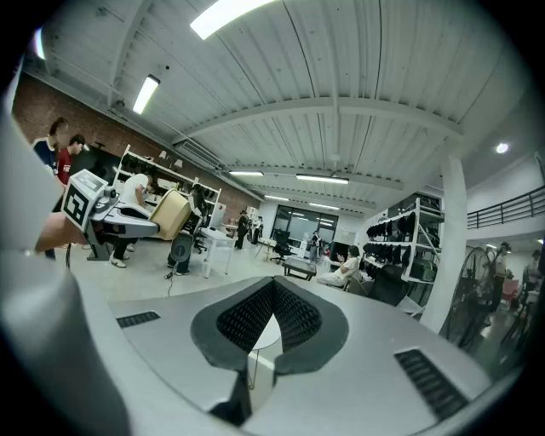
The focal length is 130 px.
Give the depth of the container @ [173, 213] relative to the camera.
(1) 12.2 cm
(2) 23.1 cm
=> 2
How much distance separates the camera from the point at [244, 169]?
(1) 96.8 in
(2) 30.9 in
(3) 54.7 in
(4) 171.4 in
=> 4
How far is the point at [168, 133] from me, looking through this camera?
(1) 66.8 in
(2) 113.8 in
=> 2
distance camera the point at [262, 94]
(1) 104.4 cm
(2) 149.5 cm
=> 2
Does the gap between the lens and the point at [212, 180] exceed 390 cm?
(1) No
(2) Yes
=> 2
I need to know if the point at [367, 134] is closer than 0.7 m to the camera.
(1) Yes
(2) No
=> 2
